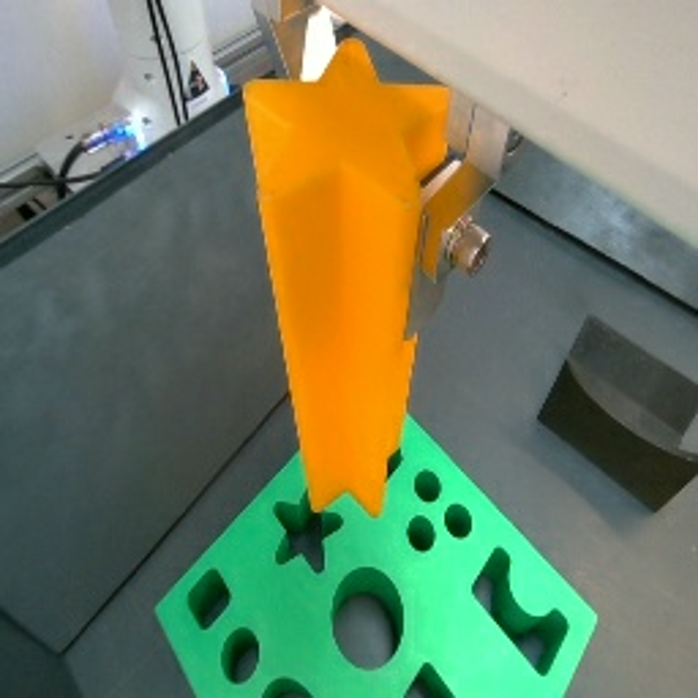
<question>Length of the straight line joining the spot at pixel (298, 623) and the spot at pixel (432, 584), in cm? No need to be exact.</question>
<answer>It's about 10 cm.</answer>
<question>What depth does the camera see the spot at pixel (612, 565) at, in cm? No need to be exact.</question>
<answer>37 cm from the camera.</answer>
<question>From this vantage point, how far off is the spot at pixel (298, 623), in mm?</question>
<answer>Looks like 303 mm.</answer>
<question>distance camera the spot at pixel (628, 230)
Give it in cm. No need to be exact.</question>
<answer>53 cm or so.</answer>
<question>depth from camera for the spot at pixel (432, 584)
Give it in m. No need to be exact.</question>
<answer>0.31 m, roughly.</answer>
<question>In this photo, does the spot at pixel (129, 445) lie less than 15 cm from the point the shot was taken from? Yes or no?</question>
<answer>no</answer>
